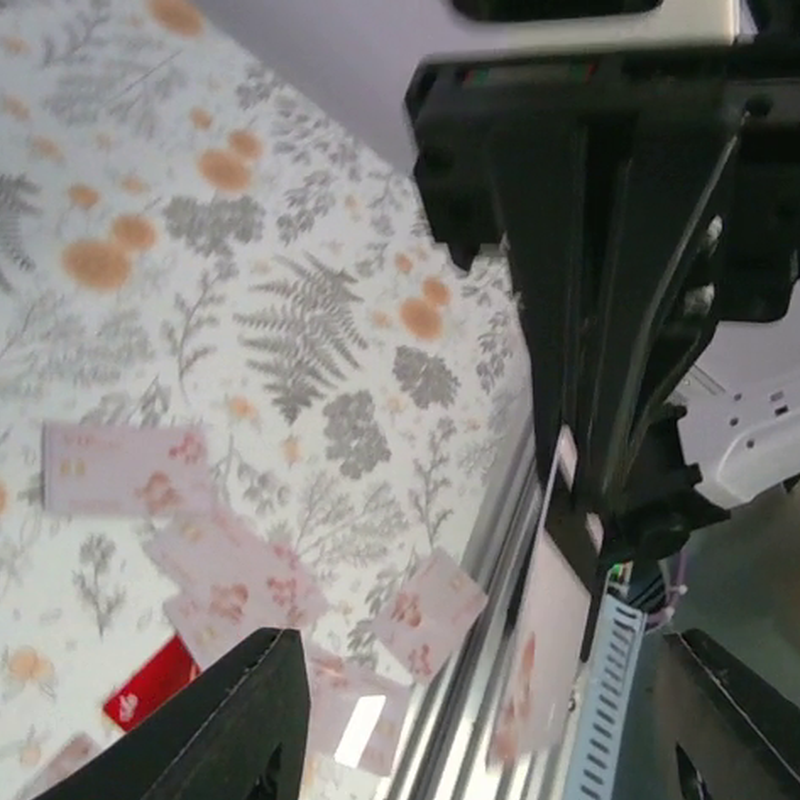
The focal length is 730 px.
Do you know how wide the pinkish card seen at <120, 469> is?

53 mm

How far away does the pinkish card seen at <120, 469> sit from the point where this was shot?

419 mm

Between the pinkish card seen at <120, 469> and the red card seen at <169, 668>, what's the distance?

116 mm

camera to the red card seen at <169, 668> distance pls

389 mm

